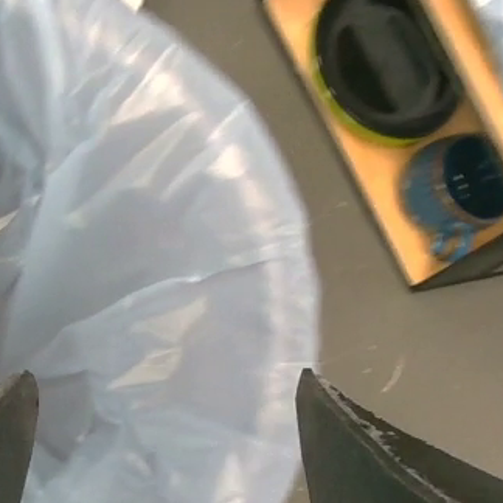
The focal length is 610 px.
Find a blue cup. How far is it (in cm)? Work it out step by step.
Position in the image: (455, 182)
Edge pixels: (428, 144), (480, 228)
Size in pixels = sqrt((480 - 428)^2 + (228 - 144)^2) = 99 px
Actual size: about 8.3 cm
Distance from the camera = focal length * actual size / size in pixels = 610 * 8.3 / 99 = 51.1 cm
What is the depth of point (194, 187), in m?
0.23
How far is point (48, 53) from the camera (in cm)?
21.5
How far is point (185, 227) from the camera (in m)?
0.24
